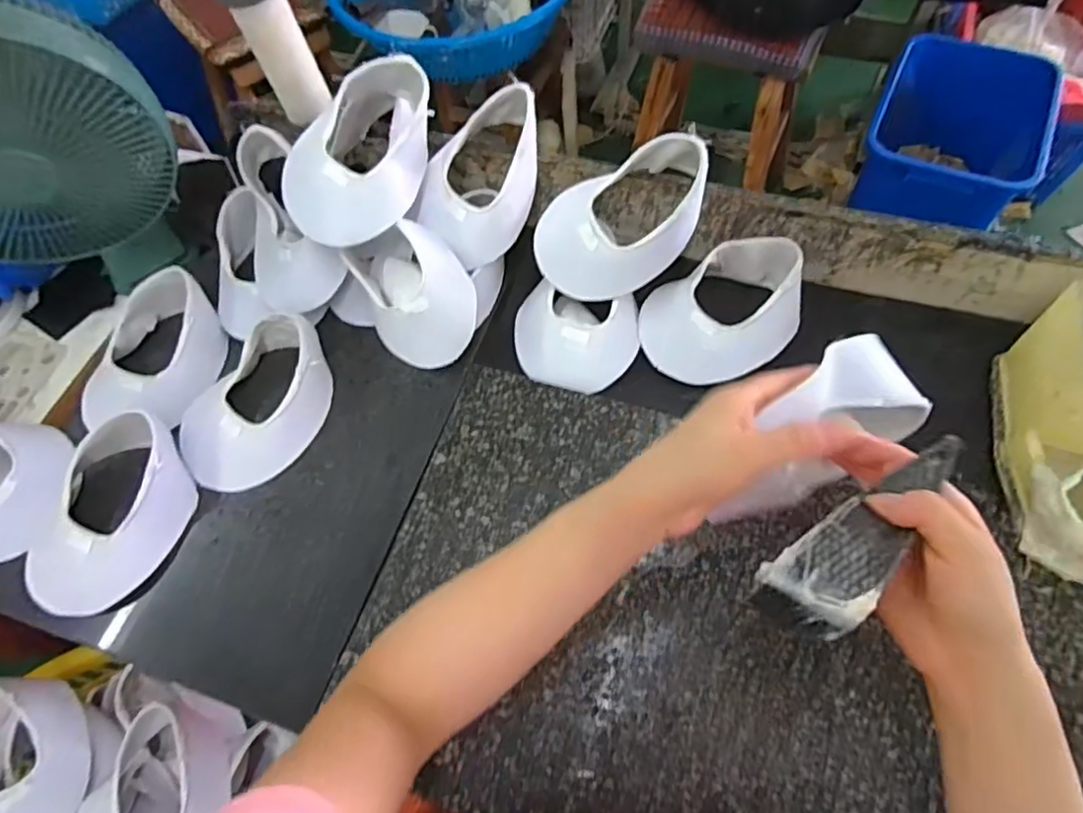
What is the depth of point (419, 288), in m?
0.55
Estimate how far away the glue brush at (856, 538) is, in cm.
33.6
